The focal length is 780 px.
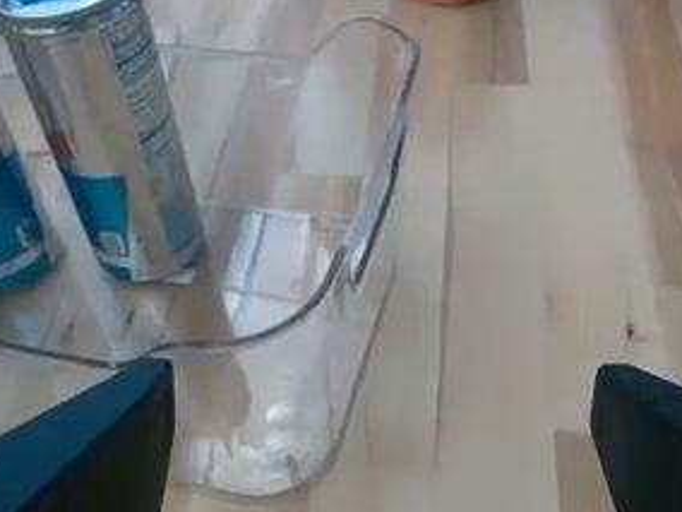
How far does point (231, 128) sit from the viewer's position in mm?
443

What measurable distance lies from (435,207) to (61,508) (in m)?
0.329

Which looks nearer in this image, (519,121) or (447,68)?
(519,121)

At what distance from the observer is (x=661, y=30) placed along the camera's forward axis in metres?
0.481

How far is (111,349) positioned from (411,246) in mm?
145

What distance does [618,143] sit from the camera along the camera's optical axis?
0.410m

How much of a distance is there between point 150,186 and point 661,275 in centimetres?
22.5

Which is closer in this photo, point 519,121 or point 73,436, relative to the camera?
point 73,436

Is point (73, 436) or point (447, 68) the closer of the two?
point (73, 436)

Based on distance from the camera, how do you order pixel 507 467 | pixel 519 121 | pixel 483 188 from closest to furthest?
pixel 507 467
pixel 483 188
pixel 519 121

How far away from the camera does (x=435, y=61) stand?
1.557ft

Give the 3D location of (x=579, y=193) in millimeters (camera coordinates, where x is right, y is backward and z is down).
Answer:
(117, -386, -31)

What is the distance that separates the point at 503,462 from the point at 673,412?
0.687 ft

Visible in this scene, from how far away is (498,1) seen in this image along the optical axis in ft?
1.702

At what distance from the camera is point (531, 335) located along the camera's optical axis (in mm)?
328

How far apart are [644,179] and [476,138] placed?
3.45 inches

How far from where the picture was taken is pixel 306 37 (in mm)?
506

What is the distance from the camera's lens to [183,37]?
518mm

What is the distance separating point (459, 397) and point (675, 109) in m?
0.223

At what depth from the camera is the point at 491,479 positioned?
284 millimetres

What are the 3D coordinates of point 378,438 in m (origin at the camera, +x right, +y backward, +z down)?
(0.014, -0.299, 0.070)

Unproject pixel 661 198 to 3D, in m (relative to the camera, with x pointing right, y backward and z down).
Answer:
(0.154, -0.379, -0.028)

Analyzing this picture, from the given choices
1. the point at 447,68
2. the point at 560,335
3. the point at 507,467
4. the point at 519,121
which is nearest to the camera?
the point at 507,467
